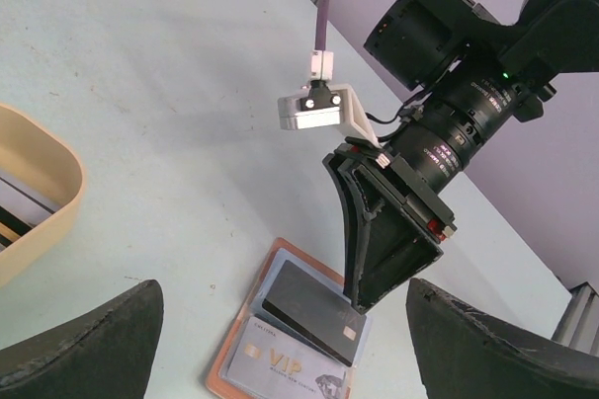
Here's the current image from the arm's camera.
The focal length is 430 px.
[request] To head to the grey VIP card at pixel [291, 375], should the dark card at pixel [308, 306] move down or up in the image?
[reply] down
[request] Relative to the dark card at pixel [308, 306], is the gripper positioned on the left or the right in this image?
[reply] left
